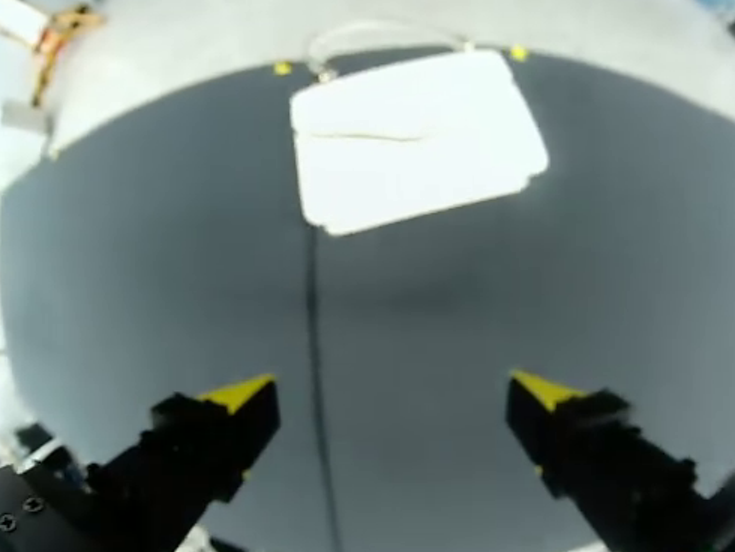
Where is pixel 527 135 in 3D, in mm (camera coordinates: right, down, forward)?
(126, -111, 214)

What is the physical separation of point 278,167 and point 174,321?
8.75 inches

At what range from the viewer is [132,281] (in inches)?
13.64

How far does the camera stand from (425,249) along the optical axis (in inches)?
11.38

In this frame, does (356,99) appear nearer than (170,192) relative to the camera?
Yes

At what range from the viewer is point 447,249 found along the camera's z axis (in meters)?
0.286

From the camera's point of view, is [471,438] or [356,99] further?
[471,438]

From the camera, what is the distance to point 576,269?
10.51 inches

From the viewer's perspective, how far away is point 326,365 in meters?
0.309

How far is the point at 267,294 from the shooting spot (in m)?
0.314

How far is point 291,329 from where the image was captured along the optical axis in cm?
31.2

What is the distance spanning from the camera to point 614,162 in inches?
9.94

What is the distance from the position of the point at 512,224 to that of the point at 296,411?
291 mm

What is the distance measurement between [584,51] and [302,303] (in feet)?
1.446

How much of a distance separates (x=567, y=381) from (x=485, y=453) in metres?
0.116

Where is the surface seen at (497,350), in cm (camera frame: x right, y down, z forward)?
(12.3, 7.3, 28.3)

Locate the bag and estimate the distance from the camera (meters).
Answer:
[414, 137], 0.224 meters
